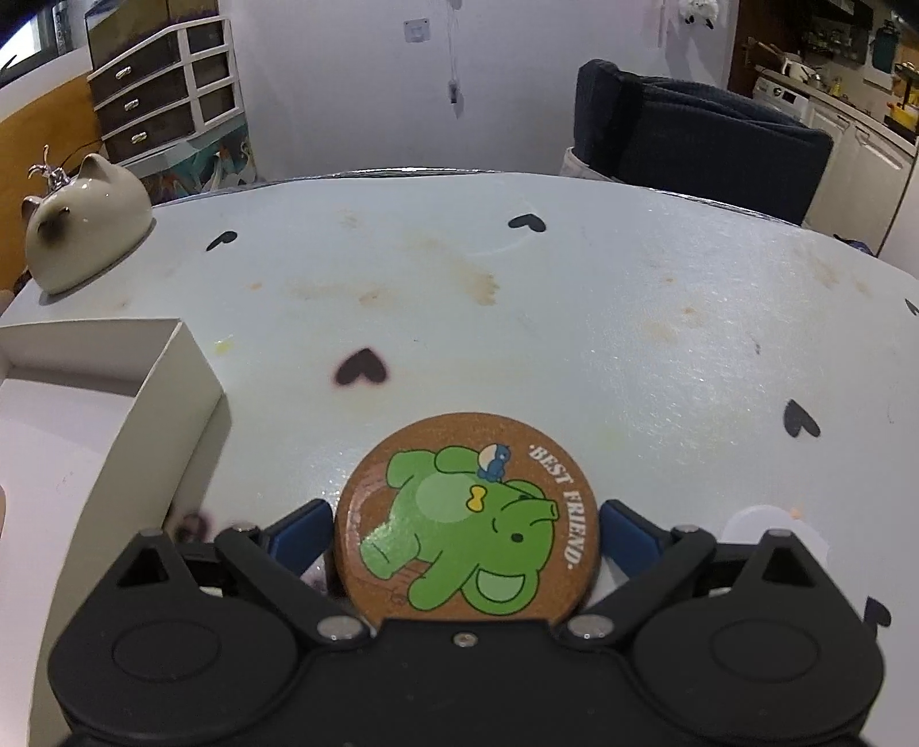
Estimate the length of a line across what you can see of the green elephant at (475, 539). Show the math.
Actual size ≈ 4.9 cm
Edge pixels: (390, 510), (545, 564)
Apparent size = sqrt((545 - 390)^2 + (564 - 510)^2) = 164 px
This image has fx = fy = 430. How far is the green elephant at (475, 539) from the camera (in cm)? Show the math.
Depth = focal length * actual size / apparent size = 430 * 4.9 / 164 = 12.8 cm
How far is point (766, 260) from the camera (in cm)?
27.2
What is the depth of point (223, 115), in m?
0.727
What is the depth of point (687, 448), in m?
0.174
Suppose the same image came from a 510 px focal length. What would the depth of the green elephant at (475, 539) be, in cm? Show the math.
Depth = focal length * actual size / apparent size = 510 * 4.9 / 164 = 15.2 cm
